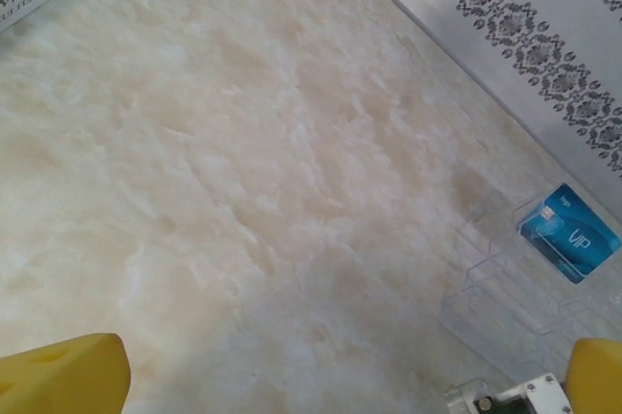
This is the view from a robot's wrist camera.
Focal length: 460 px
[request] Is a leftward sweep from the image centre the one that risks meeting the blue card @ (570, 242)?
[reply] no
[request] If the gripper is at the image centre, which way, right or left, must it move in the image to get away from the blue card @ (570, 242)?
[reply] left
